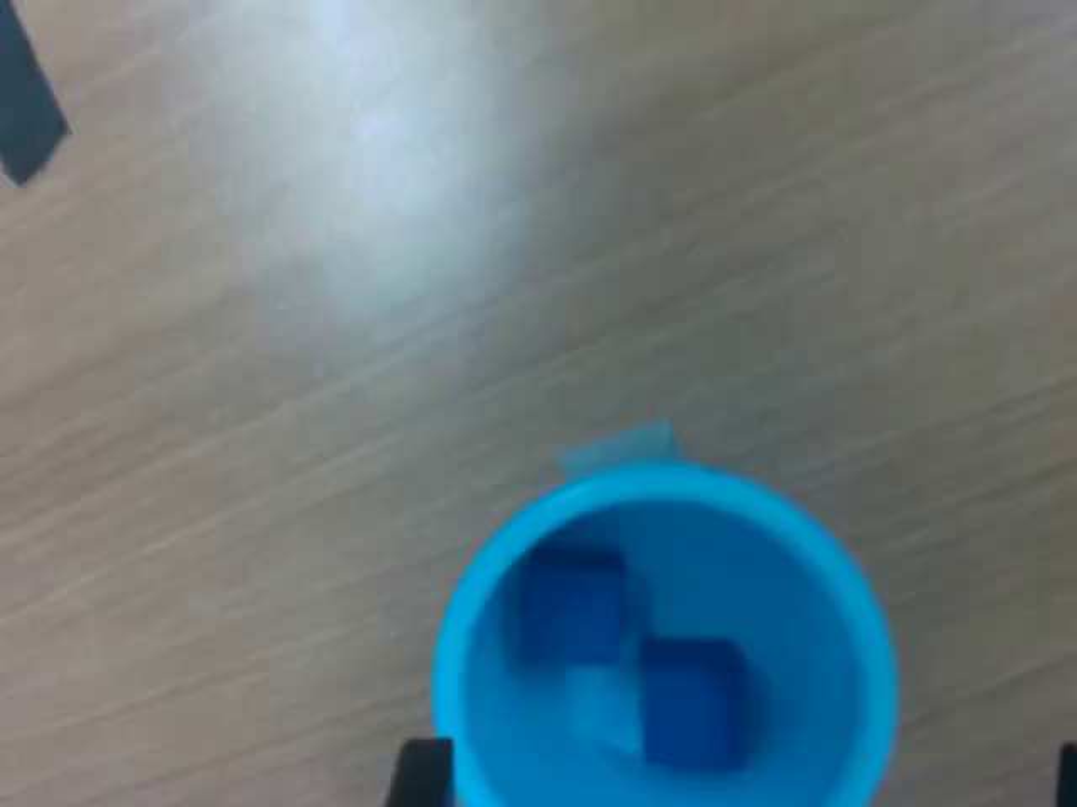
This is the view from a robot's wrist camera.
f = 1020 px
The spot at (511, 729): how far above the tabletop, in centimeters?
Relative to the tabletop, the height of the spot at (511, 729) is 5 cm.
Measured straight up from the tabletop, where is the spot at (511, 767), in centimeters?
Measured up from the tabletop, the spot at (511, 767) is at 6 cm.
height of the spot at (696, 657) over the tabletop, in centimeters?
The spot at (696, 657) is 2 cm above the tabletop.
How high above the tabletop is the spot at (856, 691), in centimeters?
Measured up from the tabletop, the spot at (856, 691) is at 7 cm.
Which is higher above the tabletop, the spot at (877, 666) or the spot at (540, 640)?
Of the spot at (877, 666) and the spot at (540, 640), the spot at (877, 666) is higher.
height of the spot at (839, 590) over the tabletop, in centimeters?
The spot at (839, 590) is 7 cm above the tabletop.
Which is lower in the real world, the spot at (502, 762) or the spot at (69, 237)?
Of the spot at (502, 762) and the spot at (69, 237), the spot at (69, 237) is lower.
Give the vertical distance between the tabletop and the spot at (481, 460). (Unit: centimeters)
The spot at (481, 460) is 0 cm above the tabletop.
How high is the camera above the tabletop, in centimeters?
The lens's height over the tabletop is 29 cm.
